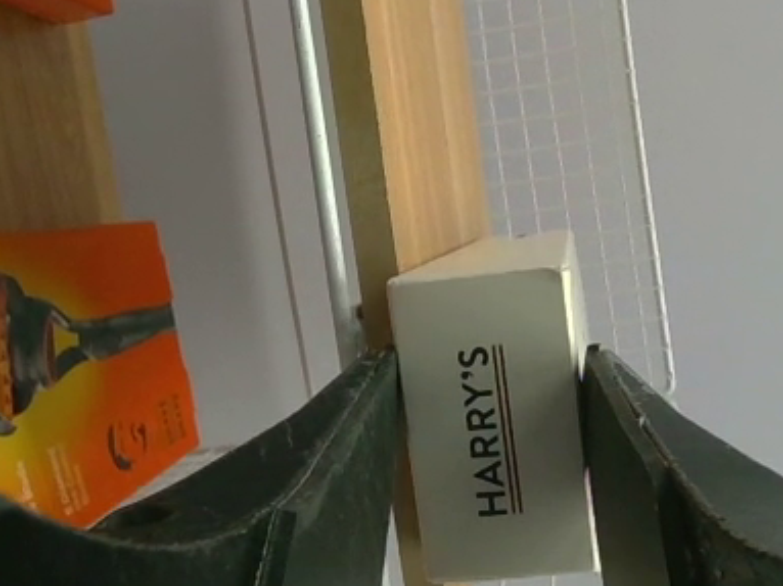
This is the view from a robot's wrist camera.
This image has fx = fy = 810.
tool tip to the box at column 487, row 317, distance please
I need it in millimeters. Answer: 16
